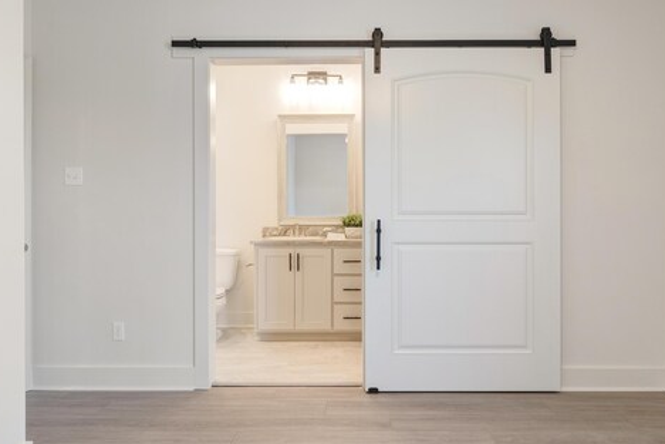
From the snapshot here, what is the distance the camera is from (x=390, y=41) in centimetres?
343

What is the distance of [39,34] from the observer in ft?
11.6

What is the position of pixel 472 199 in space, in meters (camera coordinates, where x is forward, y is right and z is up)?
(3.39, 0.83, 0.13)

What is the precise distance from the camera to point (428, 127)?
11.2 feet

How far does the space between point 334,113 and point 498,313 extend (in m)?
2.71

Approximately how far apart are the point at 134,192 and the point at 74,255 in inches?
20.8

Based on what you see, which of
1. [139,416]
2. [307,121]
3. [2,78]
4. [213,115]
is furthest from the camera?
[307,121]

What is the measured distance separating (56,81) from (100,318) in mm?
1456

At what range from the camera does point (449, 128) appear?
11.2ft

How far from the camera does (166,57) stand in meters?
3.51

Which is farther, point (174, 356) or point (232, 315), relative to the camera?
point (232, 315)

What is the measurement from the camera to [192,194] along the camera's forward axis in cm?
348

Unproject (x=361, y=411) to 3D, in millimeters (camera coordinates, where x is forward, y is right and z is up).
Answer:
(3019, 156, -1011)

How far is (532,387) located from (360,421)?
1.15 metres

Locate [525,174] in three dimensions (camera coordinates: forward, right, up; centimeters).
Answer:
(339, 115, 28)

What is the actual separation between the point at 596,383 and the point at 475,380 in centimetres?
73

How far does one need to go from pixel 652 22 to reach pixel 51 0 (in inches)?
142

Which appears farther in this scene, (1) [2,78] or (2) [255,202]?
(2) [255,202]

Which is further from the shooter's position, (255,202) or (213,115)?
(255,202)

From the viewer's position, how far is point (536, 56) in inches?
134

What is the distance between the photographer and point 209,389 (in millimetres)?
3475

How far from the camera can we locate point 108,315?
11.5ft

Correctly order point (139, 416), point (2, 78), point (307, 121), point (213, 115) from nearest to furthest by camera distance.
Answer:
point (2, 78) → point (139, 416) → point (213, 115) → point (307, 121)
